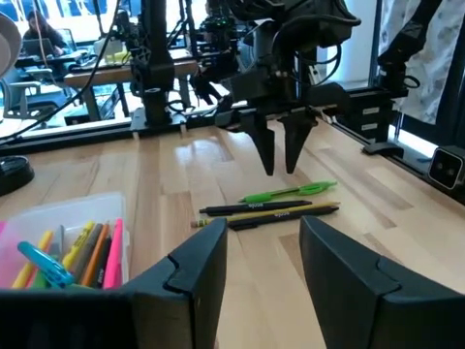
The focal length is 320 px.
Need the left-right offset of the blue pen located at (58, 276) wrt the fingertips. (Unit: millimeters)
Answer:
166 millimeters left, approximately.
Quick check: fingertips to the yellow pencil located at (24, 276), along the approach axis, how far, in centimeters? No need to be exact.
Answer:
I'd say 16 centimeters.
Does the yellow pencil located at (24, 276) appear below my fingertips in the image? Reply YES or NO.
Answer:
YES.
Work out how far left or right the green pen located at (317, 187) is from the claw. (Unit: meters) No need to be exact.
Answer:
For the green pen located at (317, 187): 0.10 meters right.
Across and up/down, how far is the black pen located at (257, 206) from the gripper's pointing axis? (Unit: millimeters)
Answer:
In the gripper's frame, pointing the fingers straight at the black pen located at (257, 206) calls for a shift of 15 millimeters right and 119 millimeters down.
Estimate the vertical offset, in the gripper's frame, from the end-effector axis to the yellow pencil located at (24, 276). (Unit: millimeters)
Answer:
For the arm to point straight at the yellow pencil located at (24, 276), its up/down shift in the end effector's frame is 145 millimeters down.
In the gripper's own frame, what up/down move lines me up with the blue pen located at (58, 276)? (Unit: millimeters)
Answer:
The TCP, moving up or down in the tool frame to center on the blue pen located at (58, 276), needs to go 118 millimeters down.
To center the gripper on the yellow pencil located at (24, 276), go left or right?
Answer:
Going by the photo, left.
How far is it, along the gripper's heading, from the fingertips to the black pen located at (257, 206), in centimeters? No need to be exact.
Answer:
Approximately 27 centimeters.
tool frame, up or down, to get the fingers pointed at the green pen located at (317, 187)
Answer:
For pointing at the green pen located at (317, 187), the required vertical shift in the gripper frame is down.
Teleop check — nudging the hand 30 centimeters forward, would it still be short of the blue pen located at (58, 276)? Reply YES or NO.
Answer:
NO
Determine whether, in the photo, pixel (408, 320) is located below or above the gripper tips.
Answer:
In the photo, pixel (408, 320) is below the gripper tips.
